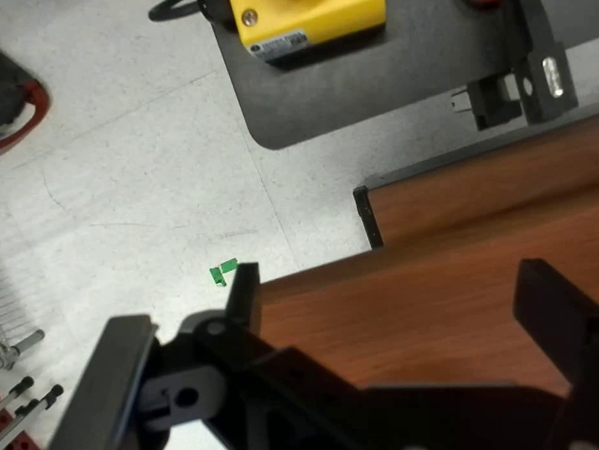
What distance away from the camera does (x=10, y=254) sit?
1168 mm

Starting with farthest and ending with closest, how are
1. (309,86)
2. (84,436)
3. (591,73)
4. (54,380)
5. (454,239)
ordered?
(54,380), (591,73), (309,86), (454,239), (84,436)

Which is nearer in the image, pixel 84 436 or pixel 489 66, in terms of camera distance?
pixel 84 436

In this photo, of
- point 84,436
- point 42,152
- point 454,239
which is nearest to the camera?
point 84,436

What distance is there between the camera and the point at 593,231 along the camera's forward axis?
0.225 m

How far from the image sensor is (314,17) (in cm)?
23.1

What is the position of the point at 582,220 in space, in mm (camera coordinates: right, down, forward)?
(136, -2, 225)

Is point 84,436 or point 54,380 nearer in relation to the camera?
point 84,436

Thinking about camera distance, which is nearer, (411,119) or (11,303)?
(411,119)

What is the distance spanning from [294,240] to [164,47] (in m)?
0.493

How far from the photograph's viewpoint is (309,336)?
273 millimetres

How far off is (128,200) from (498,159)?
793mm

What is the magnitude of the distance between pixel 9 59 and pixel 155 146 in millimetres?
372

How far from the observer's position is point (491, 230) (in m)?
0.242

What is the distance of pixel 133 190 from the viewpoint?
1085 mm

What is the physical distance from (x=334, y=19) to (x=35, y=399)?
1.305m

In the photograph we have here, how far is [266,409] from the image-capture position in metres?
0.091

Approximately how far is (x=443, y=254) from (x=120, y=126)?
0.968 metres

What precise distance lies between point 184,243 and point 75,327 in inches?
14.63

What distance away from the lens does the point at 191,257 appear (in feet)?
3.602

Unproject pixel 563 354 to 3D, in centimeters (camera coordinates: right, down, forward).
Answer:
(7.2, 3.5, 12.7)

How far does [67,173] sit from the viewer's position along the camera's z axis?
1103mm

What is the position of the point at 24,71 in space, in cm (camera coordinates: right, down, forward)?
(-59.5, -33.1, 103.7)
